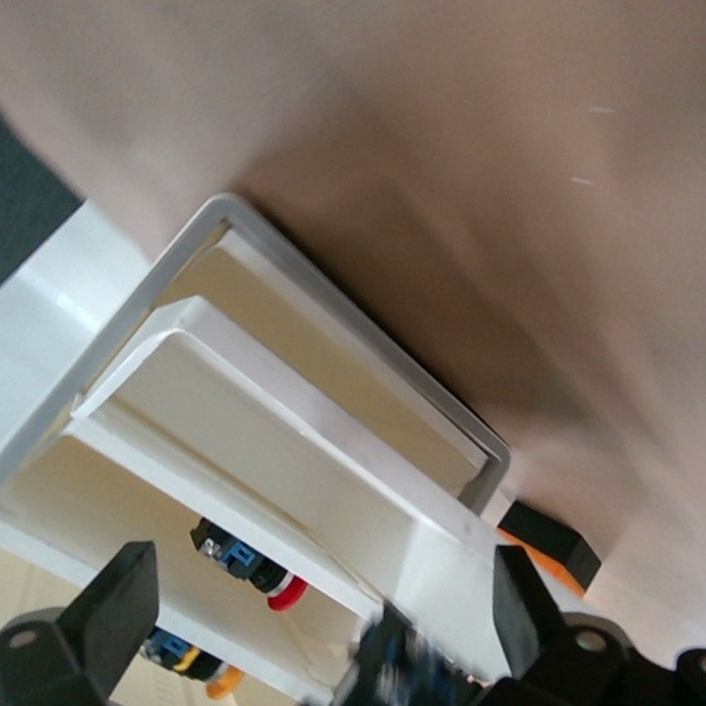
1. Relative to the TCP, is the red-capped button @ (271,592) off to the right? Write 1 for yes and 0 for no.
0
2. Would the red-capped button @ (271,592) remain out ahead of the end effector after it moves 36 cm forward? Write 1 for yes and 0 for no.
0
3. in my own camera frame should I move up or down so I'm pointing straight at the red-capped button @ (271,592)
Should be down.
